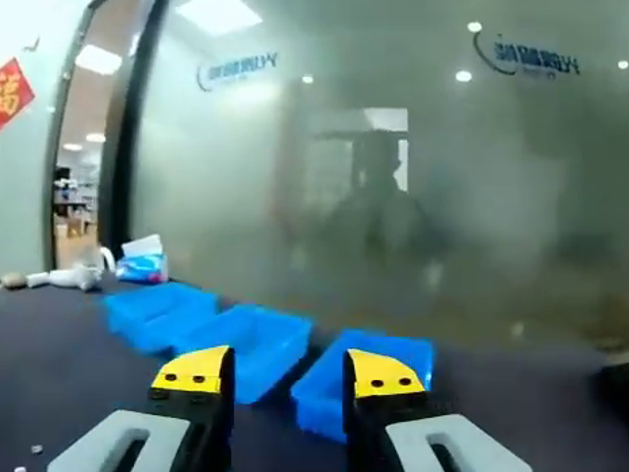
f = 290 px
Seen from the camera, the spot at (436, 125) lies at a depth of 43.2cm.
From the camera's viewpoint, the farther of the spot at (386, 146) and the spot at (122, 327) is the spot at (386, 146).
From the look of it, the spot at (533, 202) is 37.8cm from the camera.
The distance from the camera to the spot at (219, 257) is 62.5cm.
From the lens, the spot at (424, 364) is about 29.5cm away.
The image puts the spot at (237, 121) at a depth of 57.7cm.
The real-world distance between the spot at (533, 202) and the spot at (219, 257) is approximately 64.4cm.
